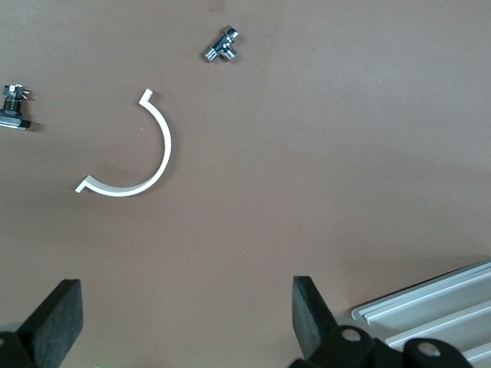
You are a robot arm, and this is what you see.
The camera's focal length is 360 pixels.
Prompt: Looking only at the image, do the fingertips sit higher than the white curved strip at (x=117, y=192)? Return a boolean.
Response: false

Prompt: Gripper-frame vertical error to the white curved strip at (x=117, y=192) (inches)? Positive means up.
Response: -1.5

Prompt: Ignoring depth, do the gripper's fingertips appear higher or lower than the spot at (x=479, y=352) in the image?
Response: higher

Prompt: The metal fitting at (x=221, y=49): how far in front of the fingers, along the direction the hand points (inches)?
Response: 15.3

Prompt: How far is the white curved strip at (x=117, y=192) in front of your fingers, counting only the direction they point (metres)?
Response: 0.400

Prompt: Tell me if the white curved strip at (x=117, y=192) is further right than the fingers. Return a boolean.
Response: false

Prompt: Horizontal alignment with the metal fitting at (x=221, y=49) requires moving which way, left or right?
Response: right

